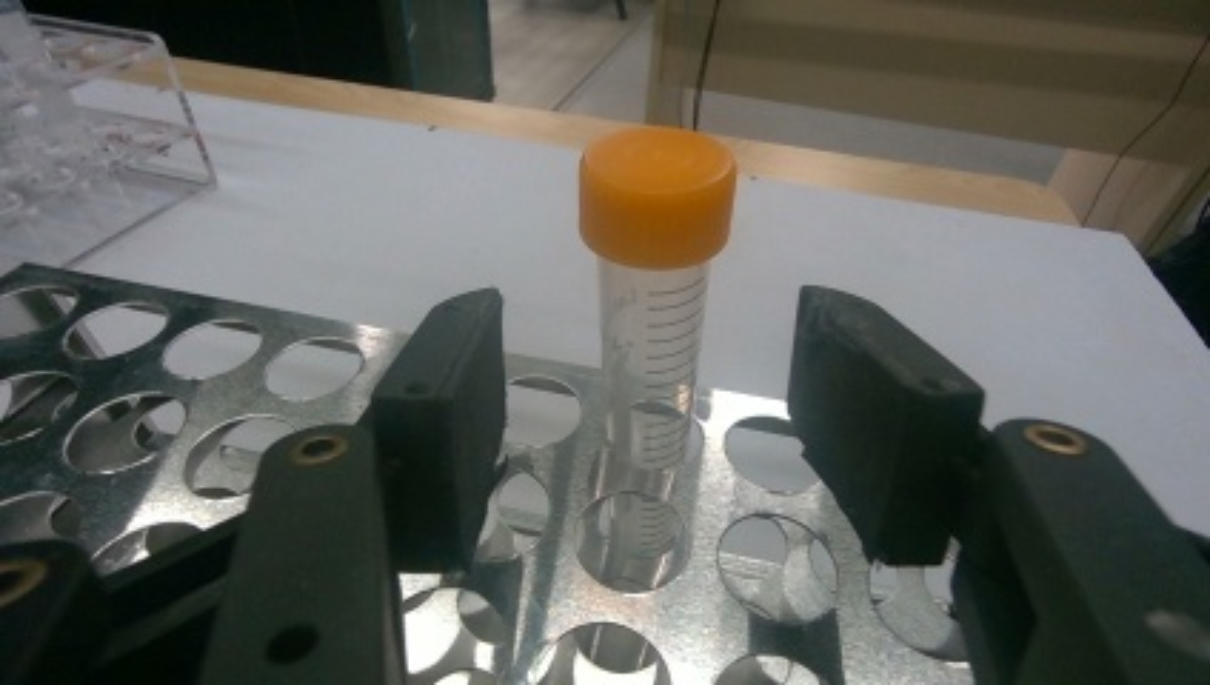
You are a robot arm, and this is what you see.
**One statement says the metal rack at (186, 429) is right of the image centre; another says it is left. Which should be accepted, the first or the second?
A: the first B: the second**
B

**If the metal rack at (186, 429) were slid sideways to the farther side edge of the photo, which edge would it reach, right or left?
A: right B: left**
A

